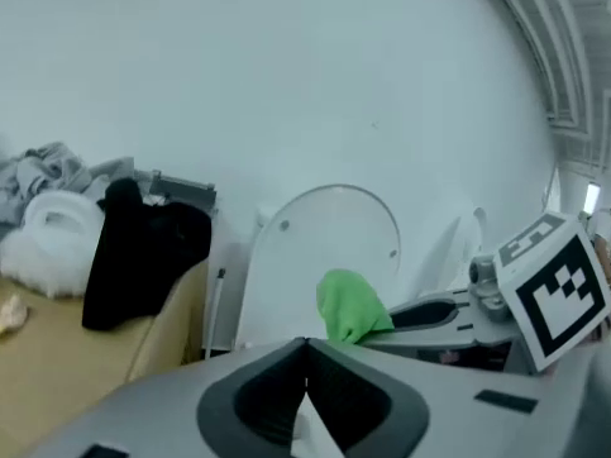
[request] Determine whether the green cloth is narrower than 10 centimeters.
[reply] Yes.
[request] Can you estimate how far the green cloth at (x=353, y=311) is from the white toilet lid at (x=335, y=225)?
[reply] 23 centimeters.
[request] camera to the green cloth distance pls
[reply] 16 centimeters.
